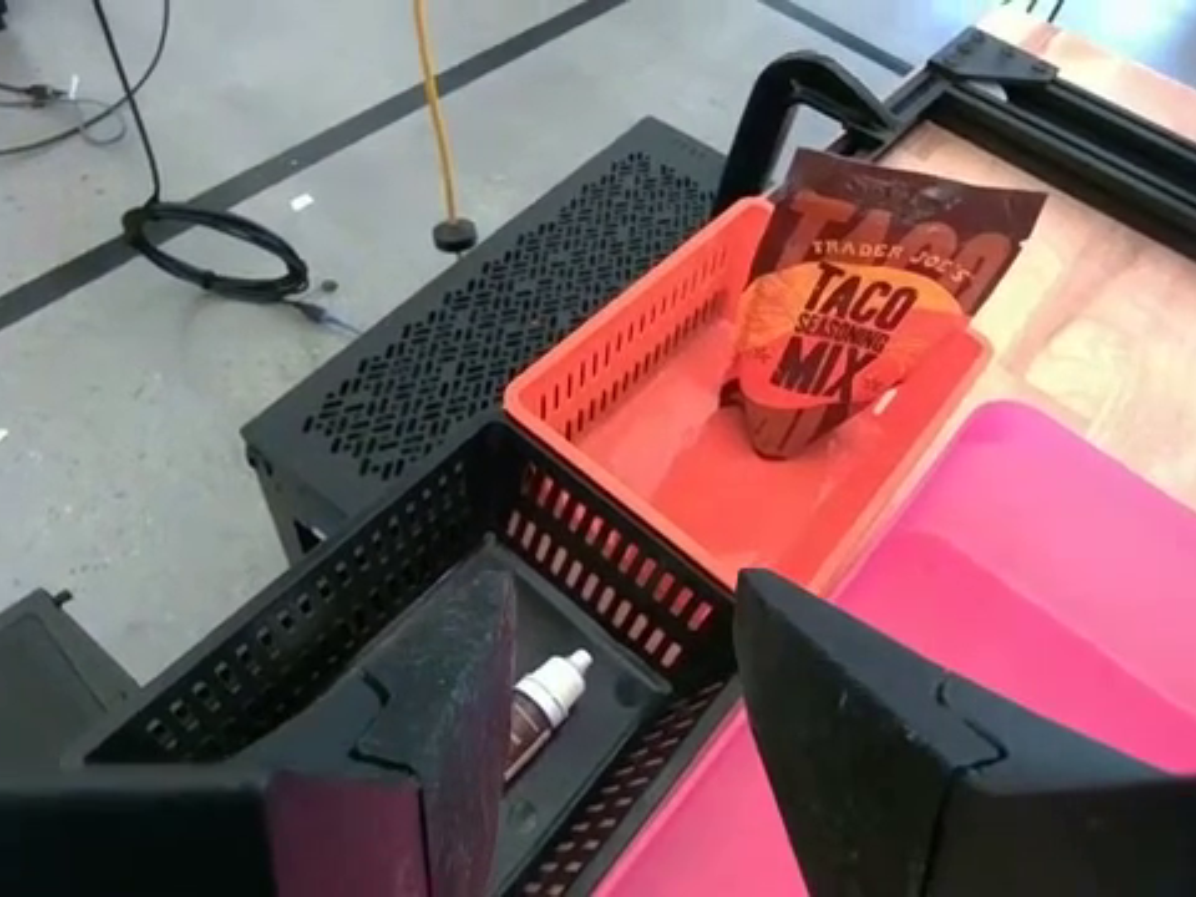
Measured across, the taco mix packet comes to 0.068 meters.
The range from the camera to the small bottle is 0.247 meters.
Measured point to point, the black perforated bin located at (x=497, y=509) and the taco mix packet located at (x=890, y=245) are 0.151 meters apart.
